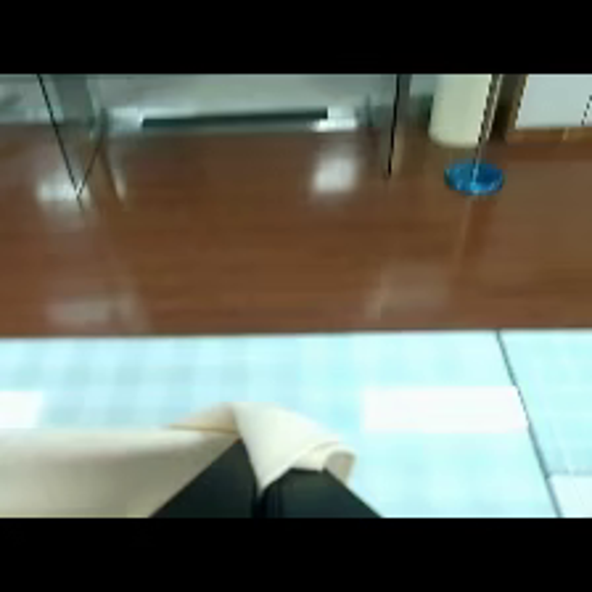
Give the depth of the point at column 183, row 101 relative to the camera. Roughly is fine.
The camera is separated from the point at column 183, row 101 by 1.4 meters.
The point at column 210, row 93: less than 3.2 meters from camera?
yes
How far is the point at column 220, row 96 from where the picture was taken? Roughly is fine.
The scene depth at the point at column 220, row 96 is 1.4 meters.
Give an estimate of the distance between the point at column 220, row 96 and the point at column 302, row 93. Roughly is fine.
Straight-line distance, the point at column 220, row 96 to the point at column 302, row 93: 0.2 meters.
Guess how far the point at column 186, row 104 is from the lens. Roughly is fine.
The point at column 186, row 104 has a depth from the camera of 1.4 meters.
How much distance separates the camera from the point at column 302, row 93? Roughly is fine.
The scene depth at the point at column 302, row 93 is 1.4 meters.
